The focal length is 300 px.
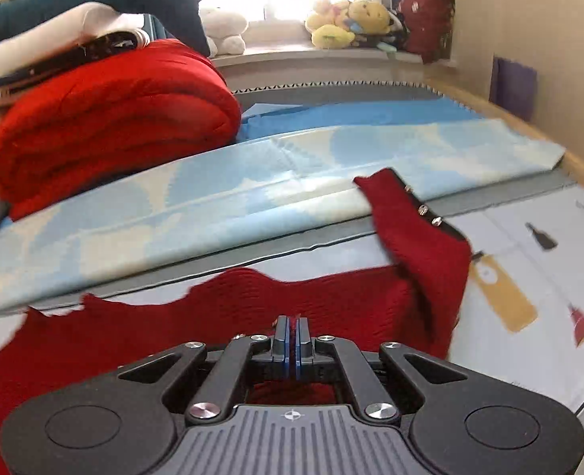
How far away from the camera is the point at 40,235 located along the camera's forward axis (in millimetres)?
415

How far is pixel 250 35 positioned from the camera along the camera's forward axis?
1.454m

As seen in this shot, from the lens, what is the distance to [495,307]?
0.273 m

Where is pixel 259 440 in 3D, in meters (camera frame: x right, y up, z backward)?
(-0.006, -0.038, -0.047)

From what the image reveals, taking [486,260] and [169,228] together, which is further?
[169,228]

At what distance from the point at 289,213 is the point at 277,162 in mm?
155

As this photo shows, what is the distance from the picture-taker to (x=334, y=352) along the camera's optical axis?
0.092m

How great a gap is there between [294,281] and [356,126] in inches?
16.85

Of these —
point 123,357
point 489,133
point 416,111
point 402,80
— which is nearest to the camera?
point 123,357

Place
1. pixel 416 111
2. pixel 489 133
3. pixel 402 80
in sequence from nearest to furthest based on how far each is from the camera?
1. pixel 489 133
2. pixel 416 111
3. pixel 402 80

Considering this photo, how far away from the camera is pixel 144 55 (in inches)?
18.02

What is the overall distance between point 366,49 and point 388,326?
3.627ft

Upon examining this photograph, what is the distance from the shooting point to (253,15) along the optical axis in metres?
1.459

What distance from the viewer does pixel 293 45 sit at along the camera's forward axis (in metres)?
1.058

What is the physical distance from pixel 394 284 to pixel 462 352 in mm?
100

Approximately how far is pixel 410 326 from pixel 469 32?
1287 millimetres

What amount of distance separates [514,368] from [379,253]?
208mm

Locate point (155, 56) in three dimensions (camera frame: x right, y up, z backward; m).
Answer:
(-0.263, 0.355, -0.461)

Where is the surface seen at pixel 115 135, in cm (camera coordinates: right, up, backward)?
(-32.6, 19.4, -46.4)

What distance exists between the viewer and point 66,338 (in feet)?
0.821

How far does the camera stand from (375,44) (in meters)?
1.014

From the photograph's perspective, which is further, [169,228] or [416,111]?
[416,111]

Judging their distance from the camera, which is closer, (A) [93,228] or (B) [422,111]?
(A) [93,228]
